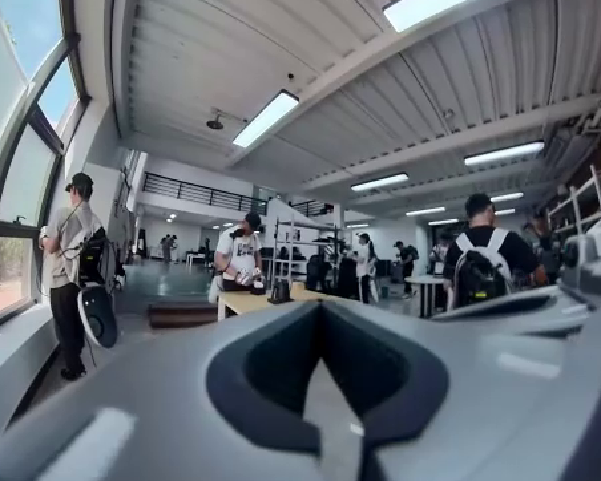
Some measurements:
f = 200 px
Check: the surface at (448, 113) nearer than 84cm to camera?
no
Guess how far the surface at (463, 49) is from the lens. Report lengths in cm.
around 88.5cm
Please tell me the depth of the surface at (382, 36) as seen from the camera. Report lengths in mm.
around 954mm
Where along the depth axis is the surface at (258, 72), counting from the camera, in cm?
around 146.3cm
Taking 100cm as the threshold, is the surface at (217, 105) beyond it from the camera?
yes
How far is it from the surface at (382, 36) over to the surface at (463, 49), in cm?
around 76.5cm
